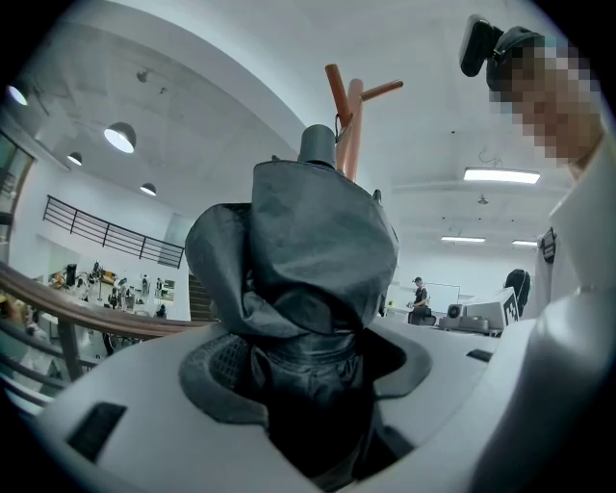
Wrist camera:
Which one's nearer, the surface at [283, 211] or the surface at [420, 201]?
Answer:
the surface at [283, 211]
What's the z-distance of the surface at [192, 184] from the camera? No need to be exact.
Answer:
3.8 metres
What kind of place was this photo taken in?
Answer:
It was taken indoors, in a large room with pale walls, a high ceiling and railings.
What's the distance to the surface at [398, 191] from the camera position? No need to be exact.
Answer:
2.7 metres
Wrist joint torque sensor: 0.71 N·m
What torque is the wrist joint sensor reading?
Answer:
The wrist joint torque sensor reads 0.71 N·m.
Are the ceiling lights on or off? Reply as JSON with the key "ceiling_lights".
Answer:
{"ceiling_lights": "on"}
What depth would a depth sensor at the camera report for the surface at [213, 177]? No need to be exact.
Answer:
3.6 metres
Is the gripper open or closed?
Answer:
I can't tell for sure, because the gripper's jaws aren't clearly visible in this photo.
